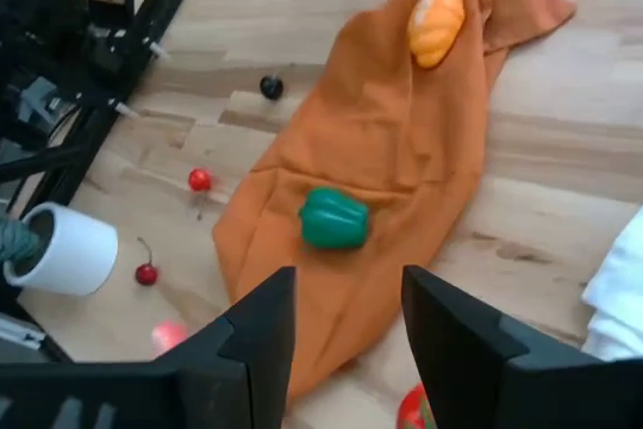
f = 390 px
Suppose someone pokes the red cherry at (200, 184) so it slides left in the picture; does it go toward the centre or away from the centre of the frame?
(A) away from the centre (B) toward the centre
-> (A) away from the centre
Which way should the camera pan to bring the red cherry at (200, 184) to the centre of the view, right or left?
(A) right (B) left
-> (B) left
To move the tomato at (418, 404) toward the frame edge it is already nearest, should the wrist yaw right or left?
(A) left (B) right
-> (A) left
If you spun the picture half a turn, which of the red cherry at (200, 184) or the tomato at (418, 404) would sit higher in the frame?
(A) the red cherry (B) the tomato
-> (B) the tomato
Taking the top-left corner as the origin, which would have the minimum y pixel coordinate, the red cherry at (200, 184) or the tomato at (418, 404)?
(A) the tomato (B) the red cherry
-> (B) the red cherry
